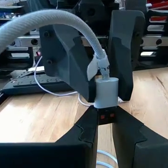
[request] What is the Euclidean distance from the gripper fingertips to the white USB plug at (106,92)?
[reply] 30 mm
